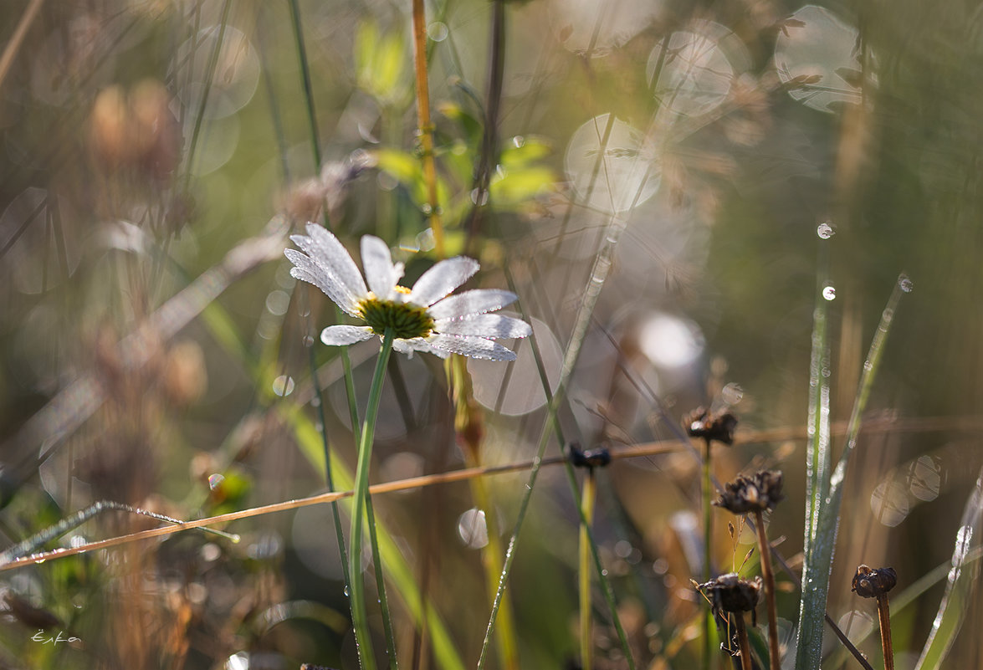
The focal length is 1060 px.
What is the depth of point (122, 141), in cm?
21.1
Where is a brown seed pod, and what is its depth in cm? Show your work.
Position in the image: (752, 493)
Edge pixels: (714, 503), (780, 484)
Apparent span = √((780 − 714)² + (503 − 484)²) = 69 px
True span ≈ 1.1 cm
Distance from the camera = focal length × true span ÷ apparent span = 1060 × 1.1 ÷ 69 = 16.9 cm
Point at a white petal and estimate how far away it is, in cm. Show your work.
Position in the image: (483, 326)
Edge pixels: (433, 324), (532, 329)
Apparent span = √((532 − 433)² + (329 − 324)²) = 99 px
True span ≈ 1.6 cm
Distance from the camera = focal length × true span ÷ apparent span = 1060 × 1.6 ÷ 99 = 17.1 cm
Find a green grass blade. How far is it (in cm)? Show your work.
Position in the image: (831, 507)
Edge pixels: (798, 669), (898, 280)
Apparent span = √((898 − 798)² + (669 − 280)²) = 402 px
True span ≈ 6.3 cm
Distance from the camera = focal length × true span ÷ apparent span = 1060 × 6.3 ÷ 402 = 16.6 cm
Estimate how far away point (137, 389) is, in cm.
19.9
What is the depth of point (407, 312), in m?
0.18
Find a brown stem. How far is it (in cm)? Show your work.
Position in the image: (768, 592)
Edge pixels: (760, 510), (778, 669)
Apparent span = √((778 − 760)² + (669 − 510)²) = 160 px
True span ≈ 2.4 cm
Distance from the camera = focal length × true span ÷ apparent span = 1060 × 2.4 ÷ 160 = 15.9 cm
